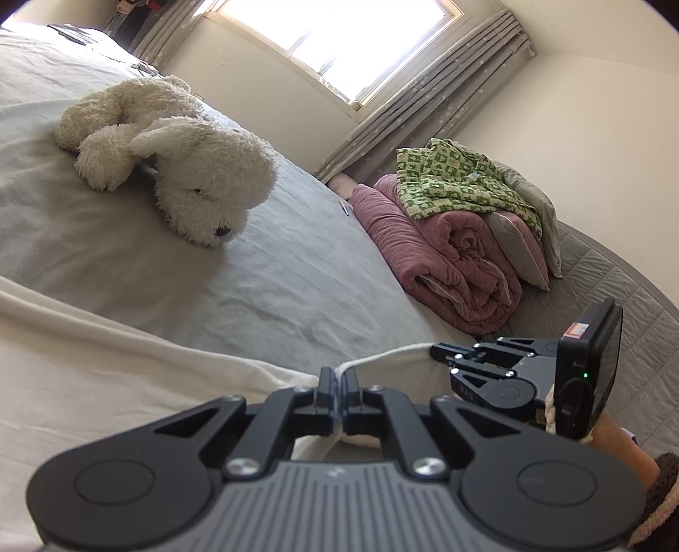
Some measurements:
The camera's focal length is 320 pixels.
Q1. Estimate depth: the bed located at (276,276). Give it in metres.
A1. About 0.361 m from the camera.

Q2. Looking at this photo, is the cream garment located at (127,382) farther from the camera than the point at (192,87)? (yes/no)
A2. No.

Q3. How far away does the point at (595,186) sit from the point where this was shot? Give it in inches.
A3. About 41.7 in from the camera.

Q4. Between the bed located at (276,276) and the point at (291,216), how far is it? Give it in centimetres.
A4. Straight line: 27.4 cm.

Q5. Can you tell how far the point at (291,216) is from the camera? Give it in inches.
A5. Close to 23.6 in.

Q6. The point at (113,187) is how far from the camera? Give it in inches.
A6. Close to 9.0 in.

